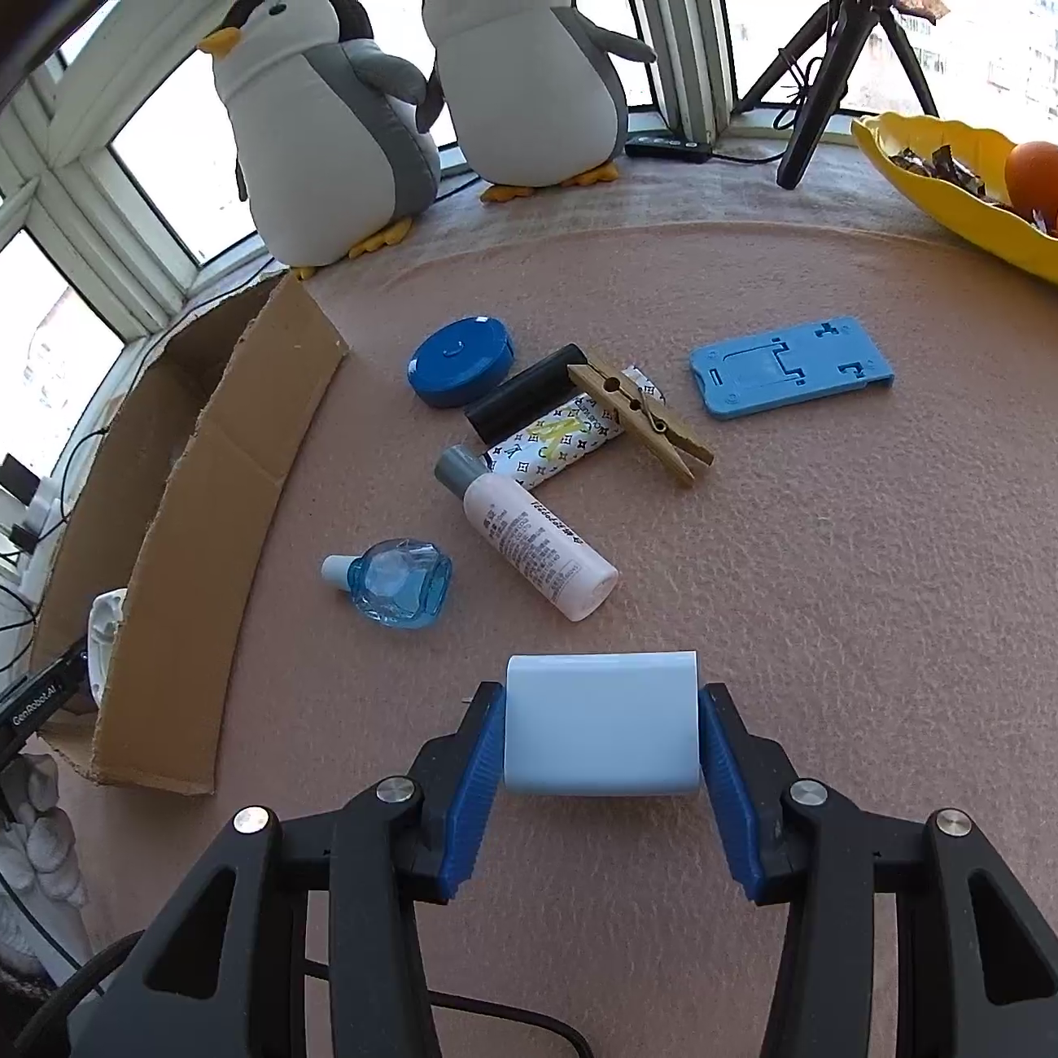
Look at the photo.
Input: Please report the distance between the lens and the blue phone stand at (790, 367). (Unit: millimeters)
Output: 172 mm
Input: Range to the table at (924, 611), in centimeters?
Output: 13.3 cm
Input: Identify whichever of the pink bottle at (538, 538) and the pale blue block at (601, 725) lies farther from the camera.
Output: the pink bottle
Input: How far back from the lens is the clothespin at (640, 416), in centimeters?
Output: 16.1 cm
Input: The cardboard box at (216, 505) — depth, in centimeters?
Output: 16.5 cm
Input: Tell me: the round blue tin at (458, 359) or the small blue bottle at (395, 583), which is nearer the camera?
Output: the small blue bottle
